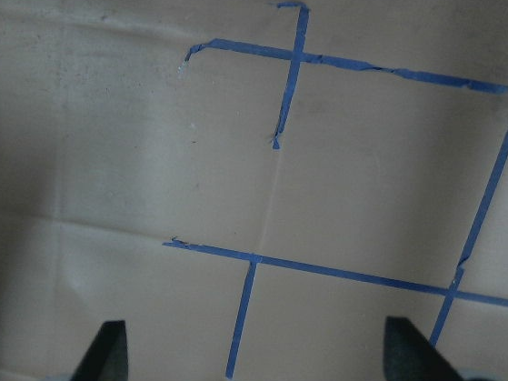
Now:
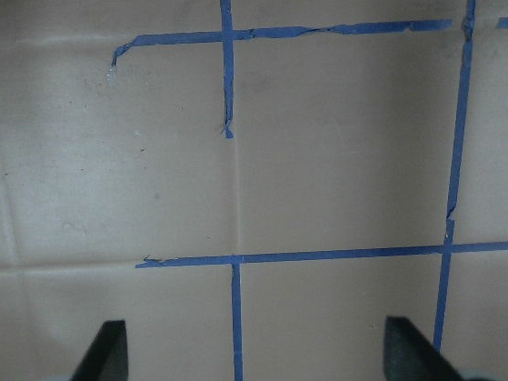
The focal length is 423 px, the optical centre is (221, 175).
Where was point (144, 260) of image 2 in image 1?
[172, 240]
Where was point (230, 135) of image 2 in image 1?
[277, 147]
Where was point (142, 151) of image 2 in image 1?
[193, 143]
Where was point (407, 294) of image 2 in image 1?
hidden
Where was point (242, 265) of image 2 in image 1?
[259, 264]
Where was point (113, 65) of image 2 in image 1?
[186, 61]
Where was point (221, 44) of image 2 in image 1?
[289, 62]
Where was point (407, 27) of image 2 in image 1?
[465, 85]
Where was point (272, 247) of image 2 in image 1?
[290, 255]
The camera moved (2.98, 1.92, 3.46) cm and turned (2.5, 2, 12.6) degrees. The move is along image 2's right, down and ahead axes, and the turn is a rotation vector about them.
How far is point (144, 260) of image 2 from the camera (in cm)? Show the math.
Match in image 1: (172, 240)
Lens distortion: small
Corrected for the turn = (172, 240) rotated by (-2.5, -2, -12.6) degrees = (174, 270)
Disparity in x = 174 - 144 = 30 px
Pixels from centre = 174 - 221 = -47 px
Depth = (focal length * move right - pixels from centre * move ahead) / disparity = (423 * 2.98 - (-47) * 3.46) / 30 = (1260.54 - (-162.62)) / 30 = 1423.16 / 30 = 47.4 cm
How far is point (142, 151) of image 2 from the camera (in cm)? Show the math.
Match in image 1: (193, 143)
Lens distortion: small
Corrected for the turn = (193, 143) rotated by (-2.5, -2, -12.6) degrees = (174, 170)
Disparity in x = 174 - 142 = 32 px
Pixels from centre = 174 - 221 = -47 px
Depth = (focal length * move right - pixels from centre * move ahead) / disparity = (423 * 2.98 - (-47) * 3.46) / 32 = (1260.54 - (-162.62)) / 32 = 1423.16 / 32 = 44.5 cm
